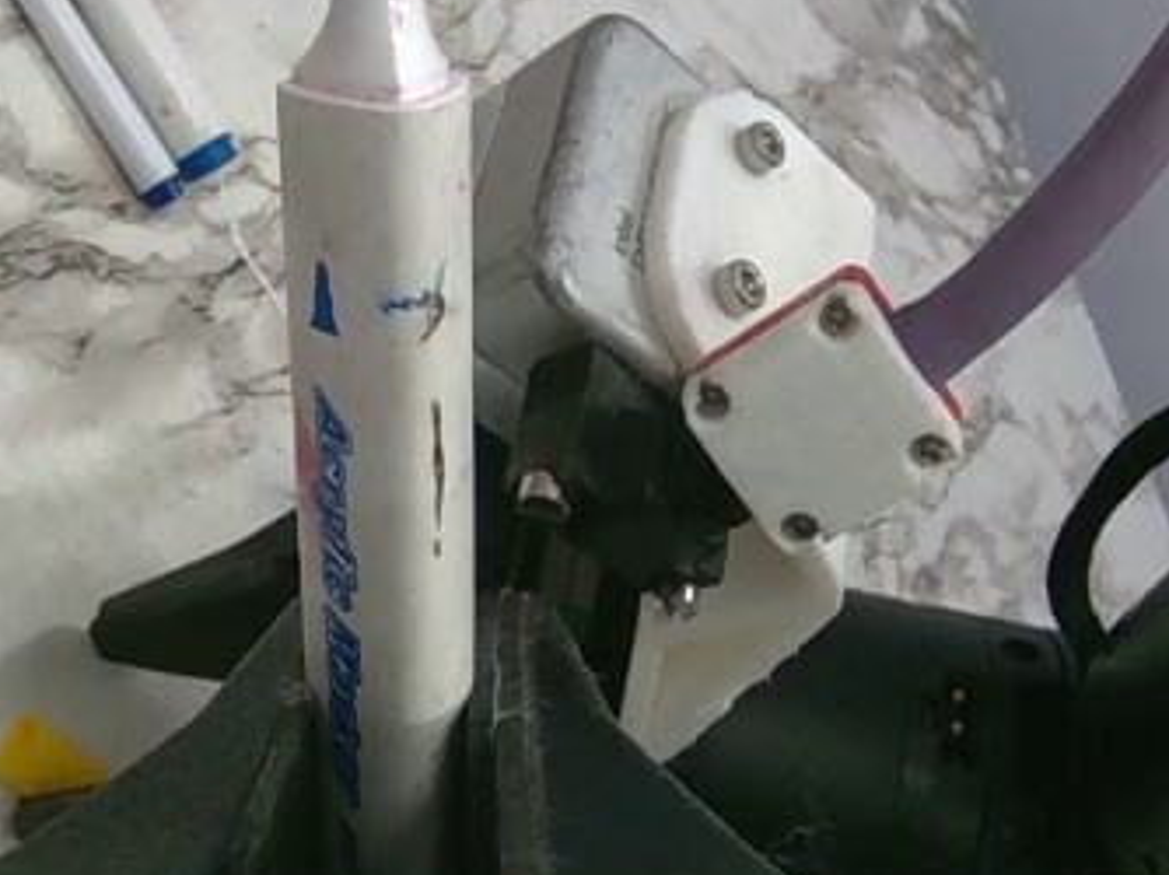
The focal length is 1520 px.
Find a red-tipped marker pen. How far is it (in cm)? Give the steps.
Location: (379, 281)
Edges: (297, 451), (475, 448)
Span in pixels = sqrt((475 - 297)**2 + (451 - 448)**2) = 178 px
Real span ~ 1.2 cm
Distance = focal length * real span / span in pixels = 1520 * 1.2 / 178 = 10.2 cm
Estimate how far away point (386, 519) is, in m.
0.102
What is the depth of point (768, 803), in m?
0.206
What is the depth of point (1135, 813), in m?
0.182
